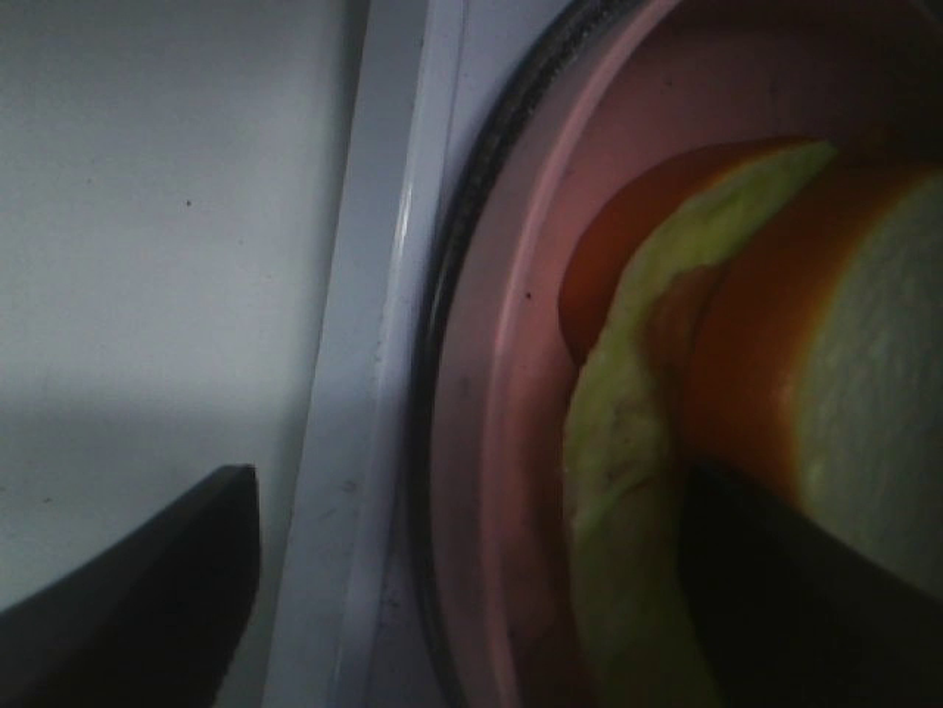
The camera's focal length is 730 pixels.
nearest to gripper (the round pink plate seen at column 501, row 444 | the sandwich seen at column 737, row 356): round pink plate
